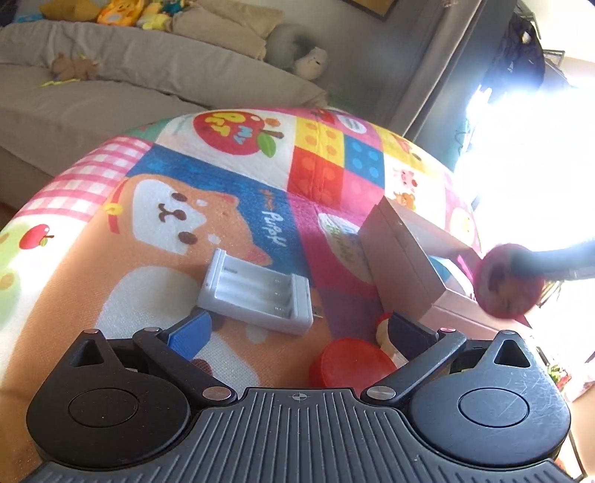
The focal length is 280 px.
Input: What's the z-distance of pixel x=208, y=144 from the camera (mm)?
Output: The camera is separated from pixel x=208, y=144 by 358 millimeters.
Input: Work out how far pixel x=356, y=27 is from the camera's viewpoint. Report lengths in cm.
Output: Pixel x=356, y=27 lies at roughly 104.8 centimeters from the camera.
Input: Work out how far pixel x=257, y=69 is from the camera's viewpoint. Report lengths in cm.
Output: The camera sees pixel x=257, y=69 at a depth of 98.1 centimeters.
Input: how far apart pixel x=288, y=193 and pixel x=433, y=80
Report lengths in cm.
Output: The distance of pixel x=288, y=193 from pixel x=433, y=80 is about 75.4 centimeters.
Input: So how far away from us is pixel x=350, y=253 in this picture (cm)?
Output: Looking through the camera, pixel x=350, y=253 is about 33.1 centimeters away.
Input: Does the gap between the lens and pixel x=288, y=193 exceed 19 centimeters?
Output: Yep
